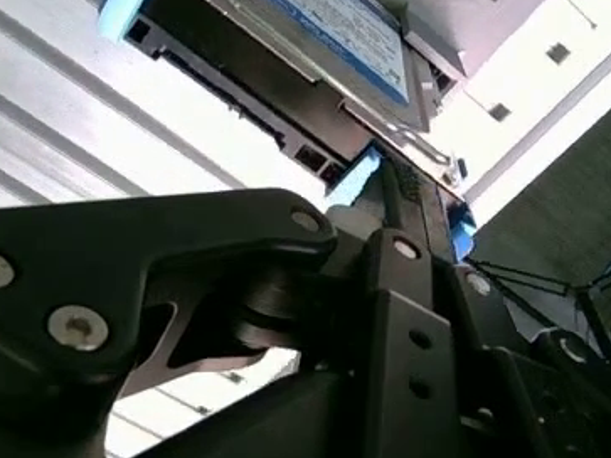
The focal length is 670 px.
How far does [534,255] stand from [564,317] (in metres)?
0.156

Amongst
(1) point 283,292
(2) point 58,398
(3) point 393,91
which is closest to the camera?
(2) point 58,398

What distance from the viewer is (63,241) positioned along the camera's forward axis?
0.280 ft

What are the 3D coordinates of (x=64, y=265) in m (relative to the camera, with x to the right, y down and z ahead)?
(-0.029, 0.004, 0.082)

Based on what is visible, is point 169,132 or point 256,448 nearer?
point 256,448

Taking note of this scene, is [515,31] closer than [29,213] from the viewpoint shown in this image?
No

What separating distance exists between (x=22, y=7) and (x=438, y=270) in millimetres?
278

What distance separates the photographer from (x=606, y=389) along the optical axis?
10.5 centimetres

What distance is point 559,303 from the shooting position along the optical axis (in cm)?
130.5

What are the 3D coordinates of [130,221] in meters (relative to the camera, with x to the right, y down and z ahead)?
(-0.024, -0.001, 0.094)

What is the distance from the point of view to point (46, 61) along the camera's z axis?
336 mm

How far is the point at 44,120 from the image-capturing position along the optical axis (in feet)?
1.155

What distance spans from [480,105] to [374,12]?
0.279ft

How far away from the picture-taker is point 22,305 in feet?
0.244

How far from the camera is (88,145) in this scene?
35.8cm

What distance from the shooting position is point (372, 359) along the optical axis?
8.5 centimetres

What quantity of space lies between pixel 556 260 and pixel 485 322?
4.147 ft

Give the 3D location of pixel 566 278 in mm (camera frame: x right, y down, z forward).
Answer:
(527, 100, 1308)

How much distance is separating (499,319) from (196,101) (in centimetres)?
25.6

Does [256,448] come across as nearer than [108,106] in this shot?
Yes

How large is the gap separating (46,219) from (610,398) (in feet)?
0.290

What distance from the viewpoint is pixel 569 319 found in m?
1.322

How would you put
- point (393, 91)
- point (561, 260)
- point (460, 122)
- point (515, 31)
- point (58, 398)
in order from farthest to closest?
1. point (561, 260)
2. point (460, 122)
3. point (515, 31)
4. point (393, 91)
5. point (58, 398)
